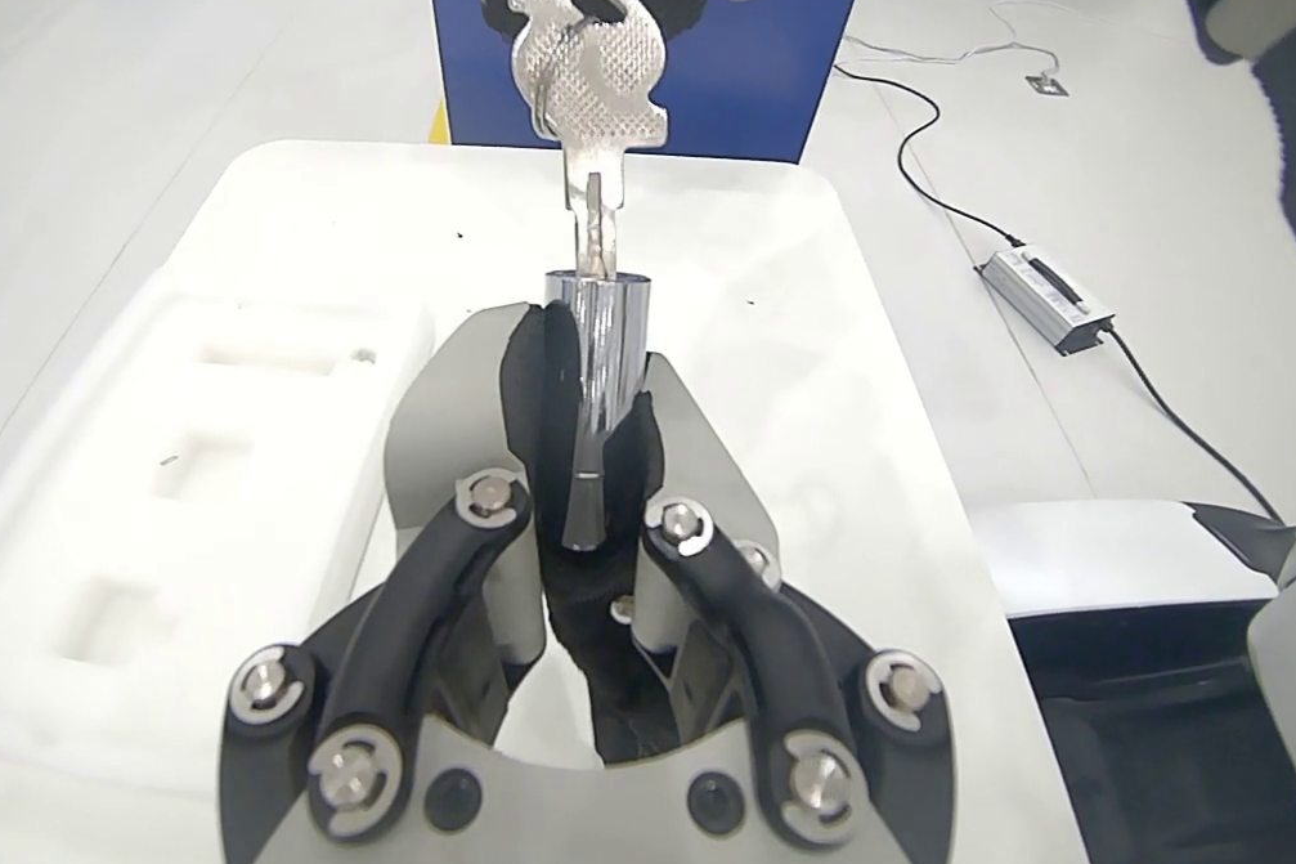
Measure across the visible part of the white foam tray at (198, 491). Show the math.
Actual span ≈ 29.1 cm
Edge pixels: (22, 759), (330, 308)
Apparent span = √((330 - 22)² + (759 - 308)²) = 546 px
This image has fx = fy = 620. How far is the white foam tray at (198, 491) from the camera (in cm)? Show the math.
Distance = focal length × actual span / apparent span = 620 × 29.1 / 546 = 33.0 cm
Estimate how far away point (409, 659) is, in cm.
7.1
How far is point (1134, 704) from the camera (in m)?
0.595
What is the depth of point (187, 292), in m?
0.445
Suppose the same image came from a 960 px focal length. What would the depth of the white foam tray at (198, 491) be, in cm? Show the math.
Distance = focal length × actual span / apparent span = 960 × 29.1 / 546 = 51.2 cm
